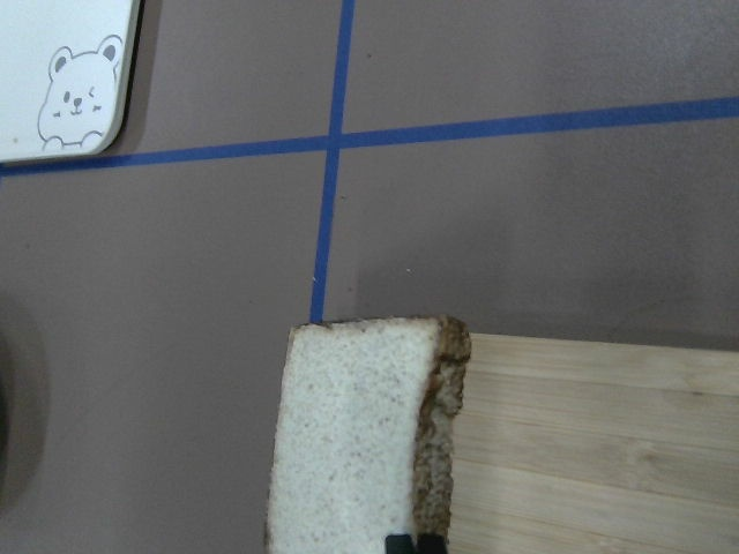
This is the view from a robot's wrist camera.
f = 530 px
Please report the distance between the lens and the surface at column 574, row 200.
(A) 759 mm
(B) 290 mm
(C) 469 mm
B
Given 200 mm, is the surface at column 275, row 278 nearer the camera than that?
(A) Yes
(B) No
B
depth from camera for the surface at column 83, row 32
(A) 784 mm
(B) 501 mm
B
